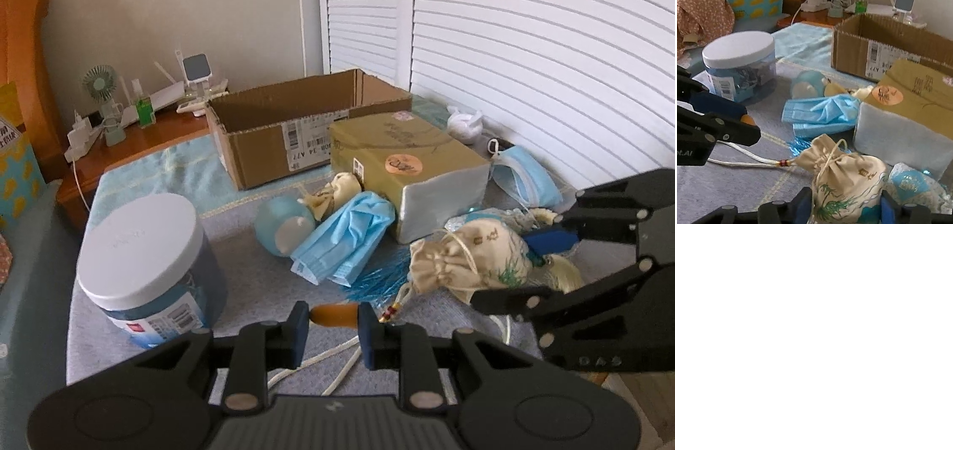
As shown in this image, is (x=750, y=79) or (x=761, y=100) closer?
(x=750, y=79)

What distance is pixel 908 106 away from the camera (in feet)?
0.643

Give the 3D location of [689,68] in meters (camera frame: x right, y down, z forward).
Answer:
(-0.369, -0.136, 0.596)

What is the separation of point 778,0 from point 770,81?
749 mm

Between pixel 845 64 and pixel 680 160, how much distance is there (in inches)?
11.36

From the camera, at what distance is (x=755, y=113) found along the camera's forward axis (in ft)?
0.933

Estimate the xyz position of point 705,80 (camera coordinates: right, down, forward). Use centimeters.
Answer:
(-18.2, -5.5, 35.3)

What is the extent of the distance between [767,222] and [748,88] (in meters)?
0.232

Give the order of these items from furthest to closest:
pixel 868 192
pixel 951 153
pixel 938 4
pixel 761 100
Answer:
pixel 938 4, pixel 761 100, pixel 951 153, pixel 868 192

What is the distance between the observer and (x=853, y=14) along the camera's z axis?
0.901 meters

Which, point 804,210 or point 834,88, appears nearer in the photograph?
point 804,210

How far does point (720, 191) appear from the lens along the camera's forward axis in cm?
19.3

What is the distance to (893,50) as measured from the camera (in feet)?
0.977

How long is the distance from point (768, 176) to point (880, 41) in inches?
13.47

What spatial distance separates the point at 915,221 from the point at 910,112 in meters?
0.134

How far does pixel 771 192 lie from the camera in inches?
7.66

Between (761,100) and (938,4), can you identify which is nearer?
(761,100)

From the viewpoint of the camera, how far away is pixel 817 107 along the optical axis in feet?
0.798

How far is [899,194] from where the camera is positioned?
17.1cm

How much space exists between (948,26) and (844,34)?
780mm

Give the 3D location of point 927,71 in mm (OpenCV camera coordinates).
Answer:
(136, -53, 257)

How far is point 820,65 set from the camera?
0.385 meters

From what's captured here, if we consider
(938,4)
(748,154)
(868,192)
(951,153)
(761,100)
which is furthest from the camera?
(938,4)
